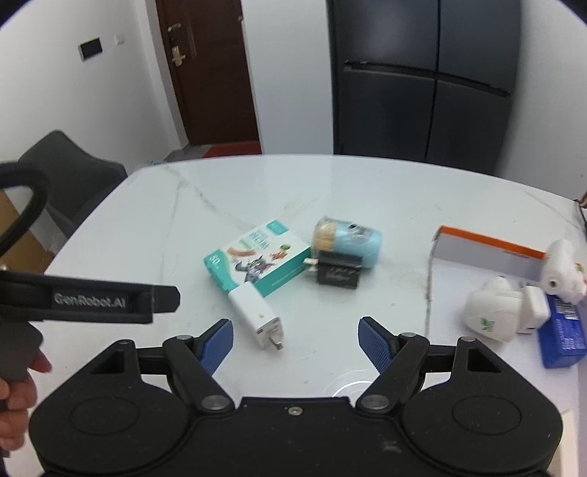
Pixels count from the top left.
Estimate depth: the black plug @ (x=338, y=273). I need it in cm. 27.4 cm.
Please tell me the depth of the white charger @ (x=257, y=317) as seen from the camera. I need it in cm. 22.7 cm.
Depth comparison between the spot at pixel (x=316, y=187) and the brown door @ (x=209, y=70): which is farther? The brown door @ (x=209, y=70).
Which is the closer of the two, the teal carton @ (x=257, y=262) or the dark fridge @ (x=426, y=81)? The teal carton.
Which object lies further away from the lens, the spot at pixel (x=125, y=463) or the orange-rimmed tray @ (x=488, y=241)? The orange-rimmed tray @ (x=488, y=241).
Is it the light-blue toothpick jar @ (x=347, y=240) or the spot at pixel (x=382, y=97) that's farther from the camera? The spot at pixel (x=382, y=97).
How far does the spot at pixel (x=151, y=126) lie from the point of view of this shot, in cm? 183.5 cm.
